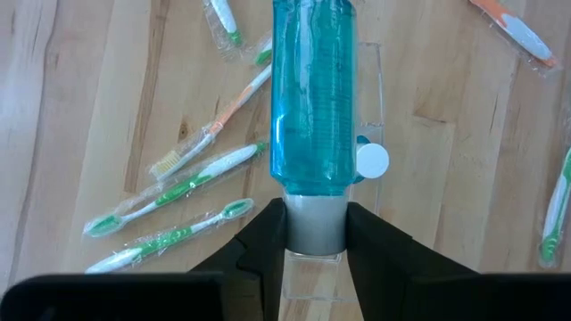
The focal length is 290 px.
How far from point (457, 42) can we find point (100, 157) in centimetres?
36.5

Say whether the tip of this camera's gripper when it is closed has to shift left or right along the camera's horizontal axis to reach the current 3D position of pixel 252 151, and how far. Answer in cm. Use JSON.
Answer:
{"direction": "left", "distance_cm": 4.3}

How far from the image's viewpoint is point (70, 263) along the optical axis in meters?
0.277

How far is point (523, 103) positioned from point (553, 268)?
161mm

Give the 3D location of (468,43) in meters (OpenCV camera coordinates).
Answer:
(0.176, -0.117, 0.278)

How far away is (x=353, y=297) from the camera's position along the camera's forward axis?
0.905 feet

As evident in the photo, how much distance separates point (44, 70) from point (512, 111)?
0.458 meters

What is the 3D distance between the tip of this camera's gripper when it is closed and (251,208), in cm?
17.0

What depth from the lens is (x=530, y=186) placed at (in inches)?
10.86

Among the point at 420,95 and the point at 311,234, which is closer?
the point at 311,234

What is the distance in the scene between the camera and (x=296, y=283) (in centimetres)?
27.6

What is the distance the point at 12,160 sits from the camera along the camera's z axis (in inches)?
10.96

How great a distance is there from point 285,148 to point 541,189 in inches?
12.03

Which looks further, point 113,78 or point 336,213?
point 113,78

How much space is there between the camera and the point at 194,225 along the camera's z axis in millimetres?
275

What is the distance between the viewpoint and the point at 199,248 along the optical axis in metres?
0.276

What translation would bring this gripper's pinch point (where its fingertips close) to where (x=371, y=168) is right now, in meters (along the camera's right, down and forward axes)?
(0.043, -0.015, 0.074)

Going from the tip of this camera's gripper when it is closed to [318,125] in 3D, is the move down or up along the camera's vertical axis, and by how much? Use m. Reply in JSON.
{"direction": "up", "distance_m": 0.031}

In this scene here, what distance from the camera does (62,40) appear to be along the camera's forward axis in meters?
0.280

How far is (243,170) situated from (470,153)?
0.722ft

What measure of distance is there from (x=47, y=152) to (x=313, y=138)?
1.000 ft

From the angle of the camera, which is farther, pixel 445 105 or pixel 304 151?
pixel 445 105

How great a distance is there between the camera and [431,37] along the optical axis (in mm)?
279

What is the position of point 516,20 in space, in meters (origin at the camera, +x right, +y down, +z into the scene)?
(0.218, -0.136, 0.273)

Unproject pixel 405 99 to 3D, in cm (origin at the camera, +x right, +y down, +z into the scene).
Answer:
(11.3, -6.2, 27.8)
